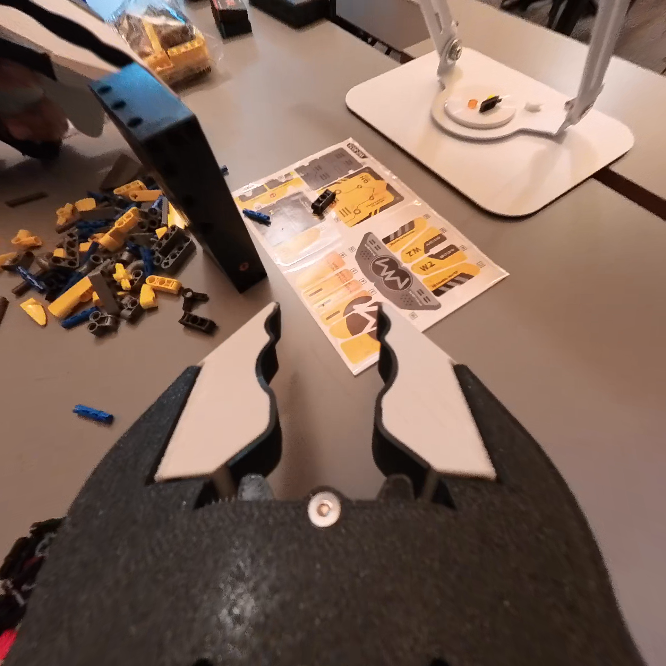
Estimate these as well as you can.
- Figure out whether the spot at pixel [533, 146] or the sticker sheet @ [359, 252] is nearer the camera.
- The sticker sheet @ [359, 252]
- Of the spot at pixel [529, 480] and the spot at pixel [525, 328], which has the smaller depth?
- The spot at pixel [529, 480]
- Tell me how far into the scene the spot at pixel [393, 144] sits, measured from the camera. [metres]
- 0.258 m
